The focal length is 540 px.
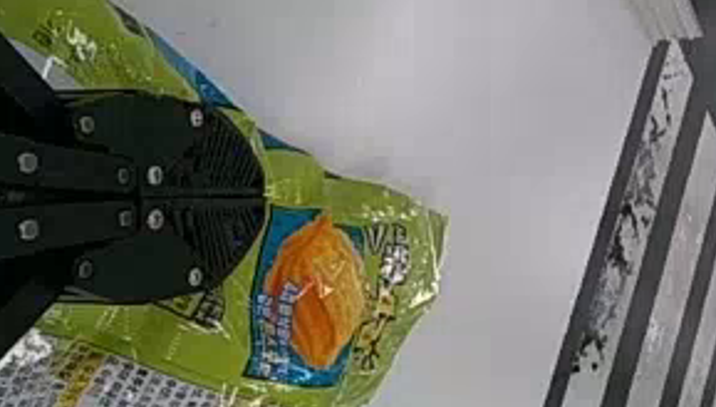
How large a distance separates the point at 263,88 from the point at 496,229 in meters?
0.194

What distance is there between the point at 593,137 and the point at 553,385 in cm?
185.7

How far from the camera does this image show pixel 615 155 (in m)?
0.469

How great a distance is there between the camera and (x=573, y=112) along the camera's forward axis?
0.411 m

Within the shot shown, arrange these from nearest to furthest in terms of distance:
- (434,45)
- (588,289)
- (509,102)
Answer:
(434,45) < (509,102) < (588,289)

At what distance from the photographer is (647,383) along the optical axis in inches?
107.93

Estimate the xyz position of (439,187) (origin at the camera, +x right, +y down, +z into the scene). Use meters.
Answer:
(0.049, -0.010, 0.319)

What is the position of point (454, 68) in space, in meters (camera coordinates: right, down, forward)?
(0.058, -0.080, 0.315)

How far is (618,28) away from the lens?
17.30 inches

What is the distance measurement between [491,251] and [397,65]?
150mm

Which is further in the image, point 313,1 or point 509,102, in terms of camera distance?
point 509,102

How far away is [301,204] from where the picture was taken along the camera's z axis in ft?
0.811

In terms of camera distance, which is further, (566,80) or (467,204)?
(566,80)

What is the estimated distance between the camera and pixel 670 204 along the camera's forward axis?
8.601 ft

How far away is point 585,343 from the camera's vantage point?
2169mm

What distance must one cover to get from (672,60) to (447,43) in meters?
2.607

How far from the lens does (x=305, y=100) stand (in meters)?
0.254

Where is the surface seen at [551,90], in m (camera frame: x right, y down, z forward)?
(0.144, -0.084, 0.385)

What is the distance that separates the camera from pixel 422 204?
30.7 cm

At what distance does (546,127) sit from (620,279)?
2231mm

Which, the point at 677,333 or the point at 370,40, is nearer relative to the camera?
the point at 370,40

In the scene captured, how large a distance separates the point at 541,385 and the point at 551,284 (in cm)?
8.7

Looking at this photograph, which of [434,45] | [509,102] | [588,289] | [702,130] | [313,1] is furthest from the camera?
[702,130]
